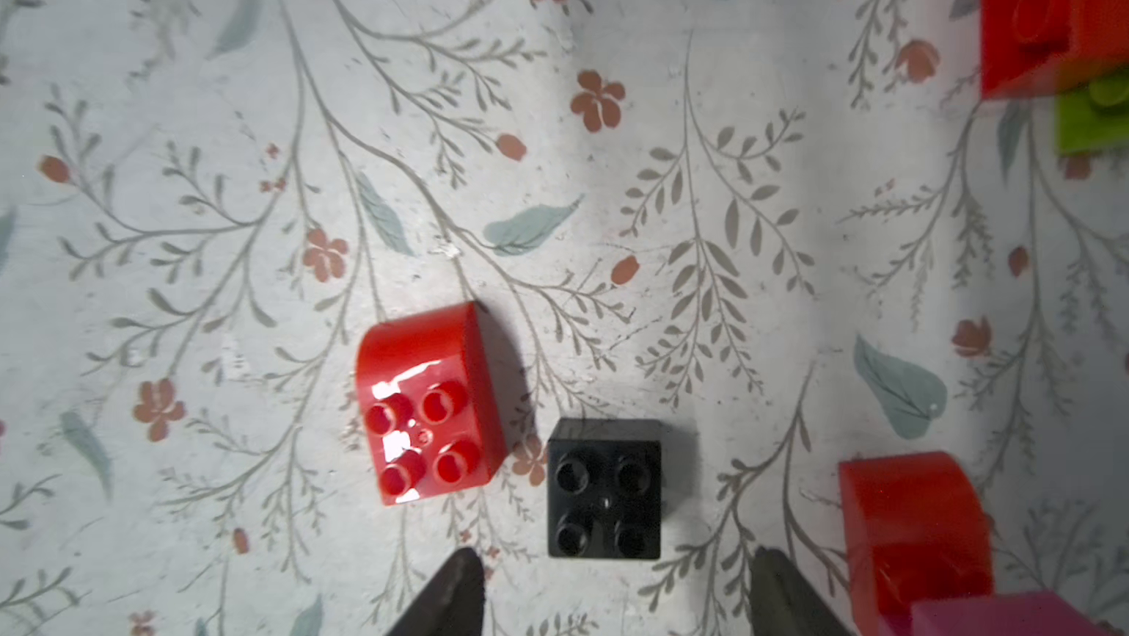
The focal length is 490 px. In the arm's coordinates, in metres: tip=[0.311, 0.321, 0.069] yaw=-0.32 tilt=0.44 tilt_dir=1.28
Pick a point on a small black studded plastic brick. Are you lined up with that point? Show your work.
Small black studded plastic brick: at (604, 488)
Going straight down, the gripper lands at: (626, 494)
Offset right in the image ~ -0.007 m
Offset up in the image ~ 0.001 m
Image right, in the arm's axes = (cos(yaw), sin(yaw)) = (cos(-0.32), sin(-0.32)) = (0.949, -0.315)
Image up, in the arm's axes = (-sin(yaw), cos(yaw)) = (0.315, 0.949)
Move = offset right * image right + offset up * image up = -0.007 * (0.949, -0.315) + 0.001 * (0.315, 0.949) = (-0.006, 0.003) m
Goal = tip + move = (0.311, 0.321) + (-0.006, 0.003) = (0.305, 0.324) m
Distance to move = sqrt((-0.006)**2 + 0.003**2) = 0.007 m
Lined up (within 0.02 m)? 0.007 < 0.02, so yes
